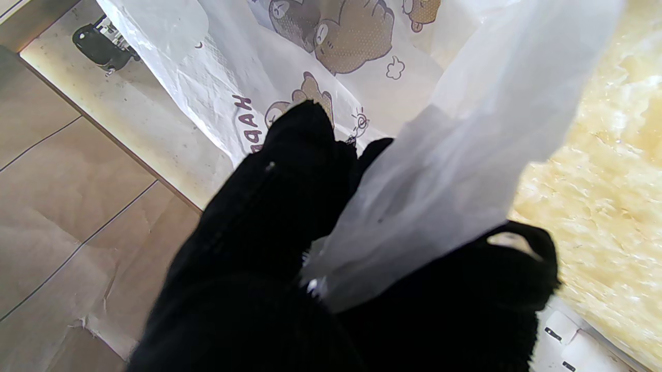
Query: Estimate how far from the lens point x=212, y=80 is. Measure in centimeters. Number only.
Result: 18.9
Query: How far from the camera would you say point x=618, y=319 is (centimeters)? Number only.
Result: 43.9
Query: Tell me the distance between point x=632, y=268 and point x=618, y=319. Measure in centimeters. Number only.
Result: 17.2
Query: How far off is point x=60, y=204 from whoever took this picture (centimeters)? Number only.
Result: 49.2
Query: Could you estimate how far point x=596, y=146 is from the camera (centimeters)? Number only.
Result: 25.8
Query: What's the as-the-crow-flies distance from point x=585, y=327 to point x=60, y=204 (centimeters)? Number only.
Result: 99.0
